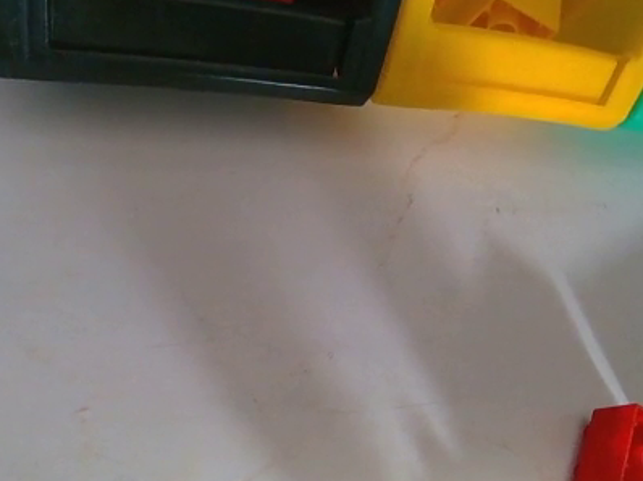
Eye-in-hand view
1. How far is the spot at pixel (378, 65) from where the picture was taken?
0.215 m
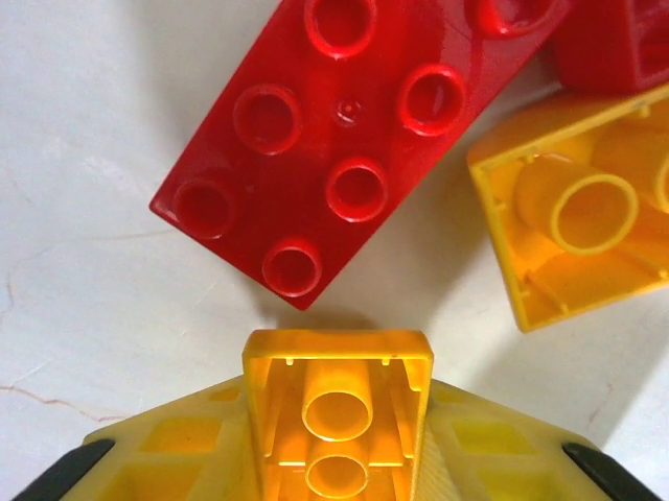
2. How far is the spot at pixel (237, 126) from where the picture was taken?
0.057 m
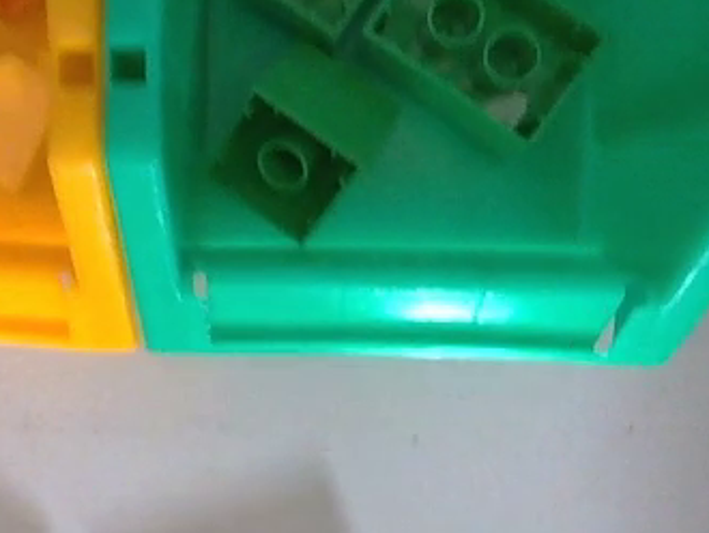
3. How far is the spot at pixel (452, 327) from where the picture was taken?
0.194 m
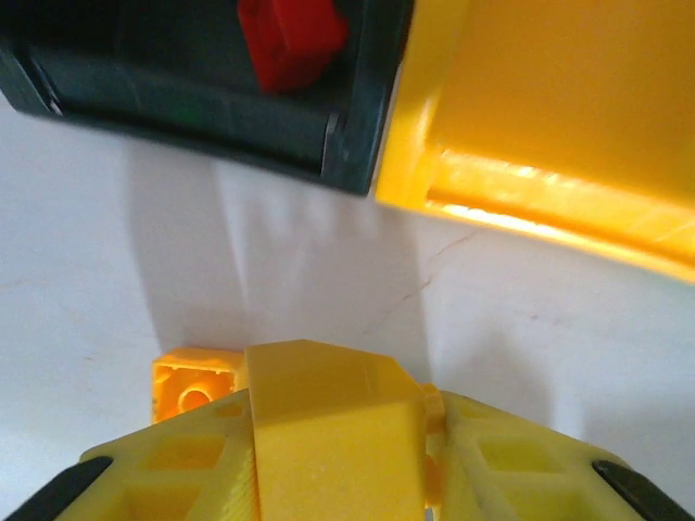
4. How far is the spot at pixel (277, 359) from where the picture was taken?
0.099 m
